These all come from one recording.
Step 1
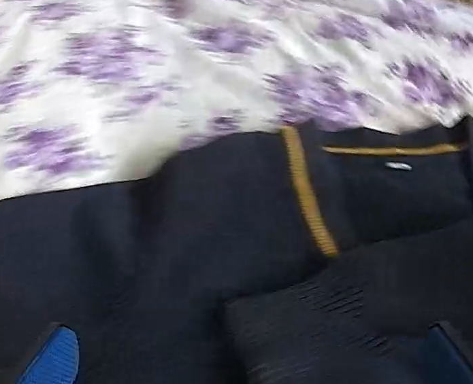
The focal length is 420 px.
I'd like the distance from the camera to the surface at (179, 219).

~193 millimeters

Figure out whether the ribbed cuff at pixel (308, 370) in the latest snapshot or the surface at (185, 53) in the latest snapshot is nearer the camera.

the ribbed cuff at pixel (308, 370) in the latest snapshot

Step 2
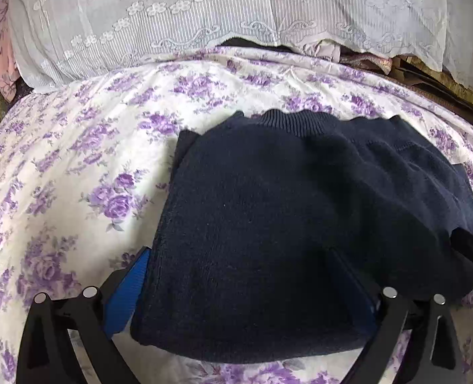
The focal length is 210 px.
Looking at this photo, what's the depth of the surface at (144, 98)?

~236 millimeters

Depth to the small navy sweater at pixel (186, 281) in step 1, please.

~176 millimeters

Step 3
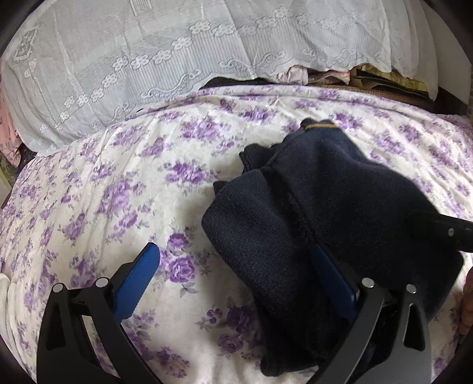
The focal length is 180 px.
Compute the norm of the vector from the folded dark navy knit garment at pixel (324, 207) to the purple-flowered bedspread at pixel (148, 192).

~169 millimeters

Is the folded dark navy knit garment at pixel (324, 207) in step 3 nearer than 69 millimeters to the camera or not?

no

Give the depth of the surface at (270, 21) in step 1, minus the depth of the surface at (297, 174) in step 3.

180 millimeters

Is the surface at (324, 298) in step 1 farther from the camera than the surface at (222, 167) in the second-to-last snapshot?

yes

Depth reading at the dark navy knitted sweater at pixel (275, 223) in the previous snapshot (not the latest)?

~113 millimeters

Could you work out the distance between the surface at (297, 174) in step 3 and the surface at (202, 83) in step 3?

~412 millimeters

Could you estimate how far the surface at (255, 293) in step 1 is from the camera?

~176 millimeters

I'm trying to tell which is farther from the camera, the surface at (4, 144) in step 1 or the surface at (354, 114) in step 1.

the surface at (354, 114) in step 1

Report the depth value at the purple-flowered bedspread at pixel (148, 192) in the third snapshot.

~180 millimeters

